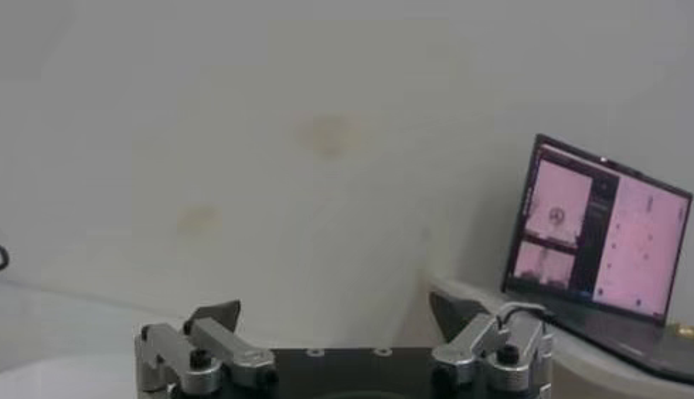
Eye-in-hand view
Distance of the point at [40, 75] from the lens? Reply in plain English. About 60.7 centimeters from the camera.
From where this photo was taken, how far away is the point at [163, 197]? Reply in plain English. Roughly 66.7 centimeters from the viewpoint.
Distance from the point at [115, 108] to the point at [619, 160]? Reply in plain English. Around 88.0 centimeters.
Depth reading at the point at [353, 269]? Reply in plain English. Somewhere near 76.9 centimeters.
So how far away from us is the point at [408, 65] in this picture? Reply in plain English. Estimated at 76.1 centimeters.
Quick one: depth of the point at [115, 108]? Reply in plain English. Approximately 63.6 centimeters.
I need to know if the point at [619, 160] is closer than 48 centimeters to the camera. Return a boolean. False
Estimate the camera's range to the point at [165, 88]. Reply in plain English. Depth: 65.3 centimeters.
